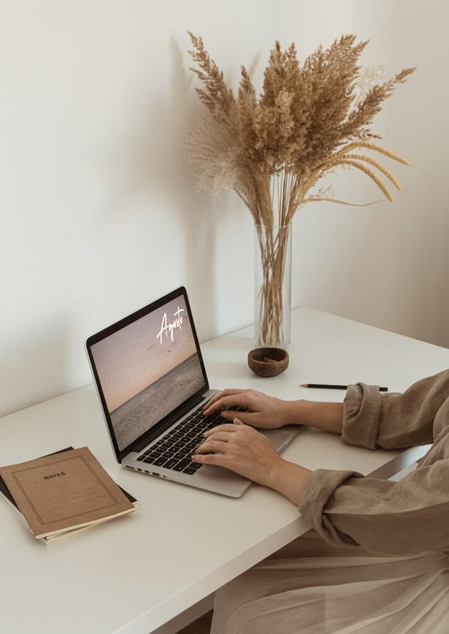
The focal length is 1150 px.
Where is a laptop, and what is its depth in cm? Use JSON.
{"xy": [161, 395], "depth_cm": 200.8}
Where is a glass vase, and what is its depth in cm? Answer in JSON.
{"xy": [272, 285], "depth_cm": 230.5}
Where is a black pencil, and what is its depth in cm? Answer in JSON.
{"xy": [332, 387], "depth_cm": 216.0}
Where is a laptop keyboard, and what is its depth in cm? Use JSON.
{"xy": [183, 442], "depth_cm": 194.3}
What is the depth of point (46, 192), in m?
2.04
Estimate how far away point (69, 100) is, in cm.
202.5
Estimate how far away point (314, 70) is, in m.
2.12
